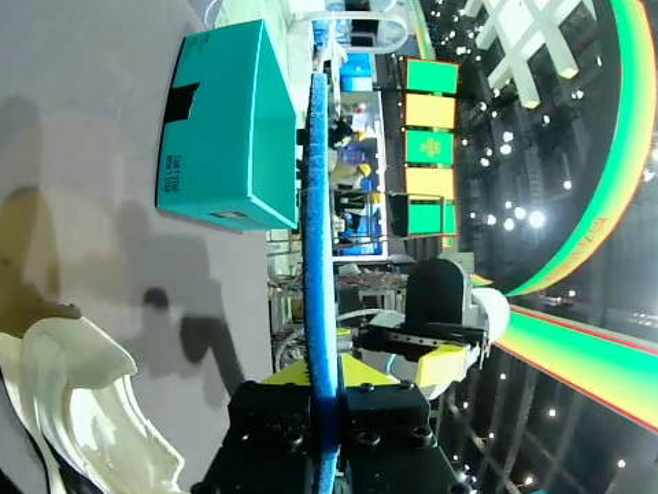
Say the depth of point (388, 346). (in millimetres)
approx. 283 millimetres
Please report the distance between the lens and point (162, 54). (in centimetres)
approx. 30 centimetres
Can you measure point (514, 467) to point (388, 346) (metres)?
approx. 6.68 metres
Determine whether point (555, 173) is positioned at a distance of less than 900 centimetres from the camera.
yep
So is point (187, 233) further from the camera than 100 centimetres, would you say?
nope
